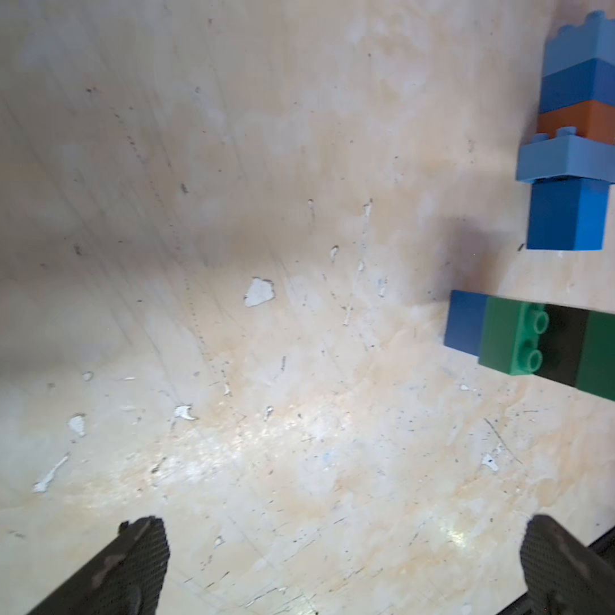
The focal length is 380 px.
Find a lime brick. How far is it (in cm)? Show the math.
Position in the image: (514, 323)
Edges: (508, 373), (518, 301)
Size in pixels = √((518 - 508)² + (373 - 301)²) = 73 px
Actual size ≈ 3.0 cm
Distance = focal length × actual size / size in pixels = 380 × 3.0 / 73 = 15.6 cm
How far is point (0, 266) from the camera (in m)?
0.118
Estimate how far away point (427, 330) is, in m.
0.216
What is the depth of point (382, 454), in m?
0.214
